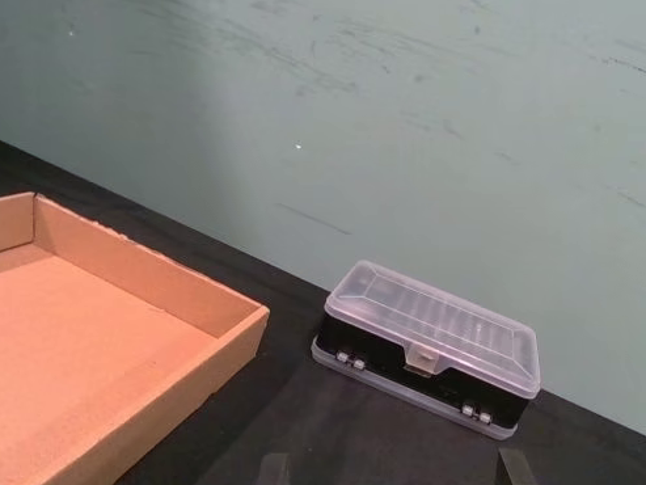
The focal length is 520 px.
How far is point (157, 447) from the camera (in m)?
0.261
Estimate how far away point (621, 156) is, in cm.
57.5
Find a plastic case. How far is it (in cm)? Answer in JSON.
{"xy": [434, 323], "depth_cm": 36.9}
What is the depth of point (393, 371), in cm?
35.8
